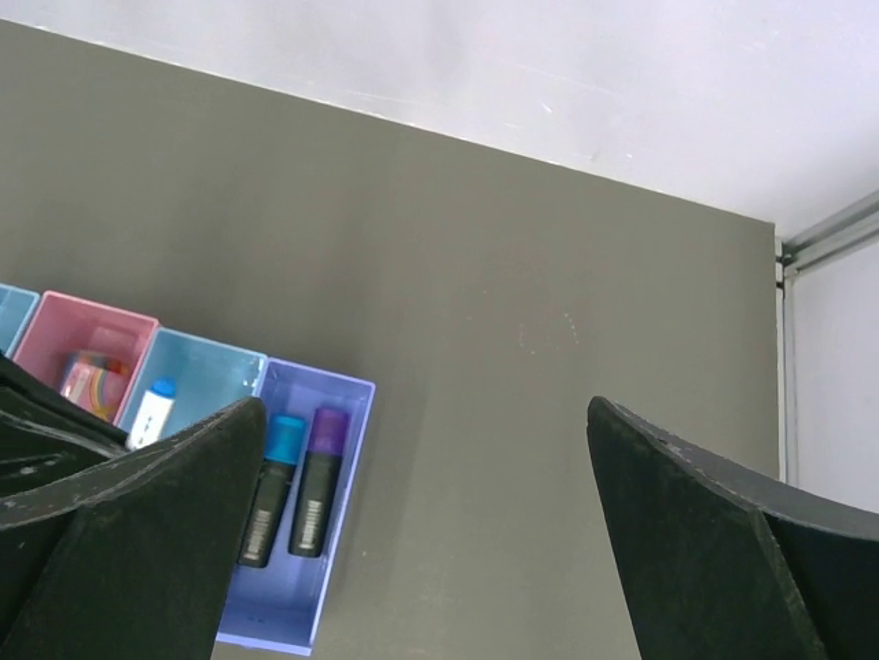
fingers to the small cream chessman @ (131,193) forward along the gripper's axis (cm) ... not in view
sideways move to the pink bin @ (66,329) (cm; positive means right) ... -25.5
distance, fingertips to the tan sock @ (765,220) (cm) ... not in this picture
